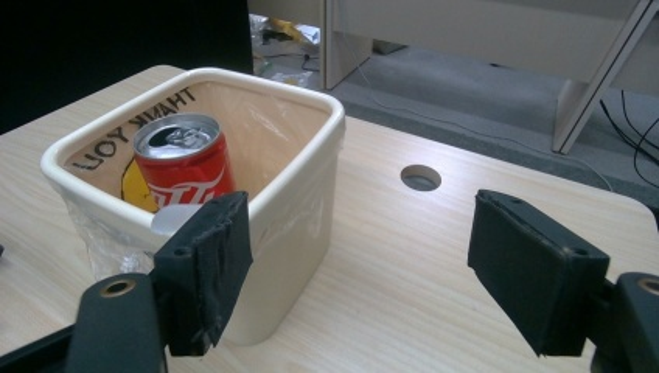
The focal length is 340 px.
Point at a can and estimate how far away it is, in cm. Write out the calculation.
Pixel: (179, 143)
Edges: (140, 167), (227, 151)
Apparent size = √((227 − 140)² + (167 − 151)²) = 88 px
Real size ≈ 5.2 cm
Depth = focal length × real size ÷ apparent size = 340 × 5.2 ÷ 88 = 20.1 cm
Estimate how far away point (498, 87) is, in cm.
189.1
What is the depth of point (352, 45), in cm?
187.1
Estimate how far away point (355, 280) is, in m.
0.312
